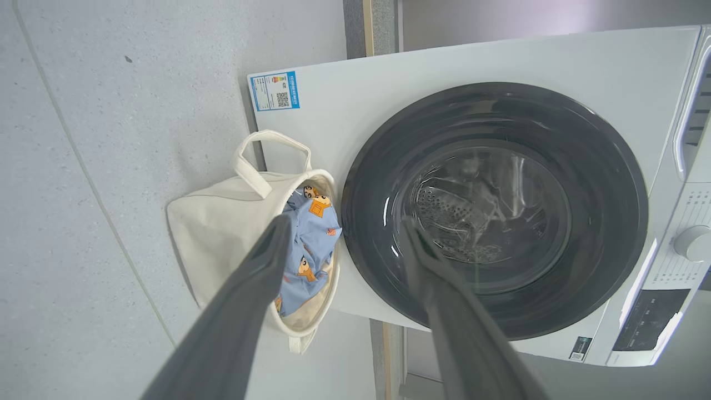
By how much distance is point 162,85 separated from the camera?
44.2 centimetres

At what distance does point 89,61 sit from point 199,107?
180 millimetres

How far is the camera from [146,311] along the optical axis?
1.438 feet

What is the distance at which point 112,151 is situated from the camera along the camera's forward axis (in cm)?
37.6

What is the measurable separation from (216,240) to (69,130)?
227 millimetres

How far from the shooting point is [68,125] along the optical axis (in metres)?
0.32

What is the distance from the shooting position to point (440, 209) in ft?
1.76

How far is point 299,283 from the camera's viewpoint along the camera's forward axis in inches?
16.56

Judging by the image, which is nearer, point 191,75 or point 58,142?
point 58,142

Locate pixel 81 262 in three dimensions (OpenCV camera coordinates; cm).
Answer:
(-36.2, 9.0, 34.7)

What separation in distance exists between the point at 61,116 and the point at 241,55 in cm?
35.8

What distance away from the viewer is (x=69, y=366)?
0.33 metres

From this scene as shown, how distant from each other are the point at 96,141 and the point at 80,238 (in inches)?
5.15

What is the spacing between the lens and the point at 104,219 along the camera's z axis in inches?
14.58

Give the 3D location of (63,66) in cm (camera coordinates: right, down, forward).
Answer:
(-35.7, -15.9, 31.3)

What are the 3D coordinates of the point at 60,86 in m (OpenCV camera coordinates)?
(-0.359, -0.134, 0.312)

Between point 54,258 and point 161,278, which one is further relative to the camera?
point 161,278

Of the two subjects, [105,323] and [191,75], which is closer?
[105,323]

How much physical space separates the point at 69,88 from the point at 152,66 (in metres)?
0.13

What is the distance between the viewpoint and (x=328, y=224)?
0.45 metres

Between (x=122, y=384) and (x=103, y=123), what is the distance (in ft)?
1.30
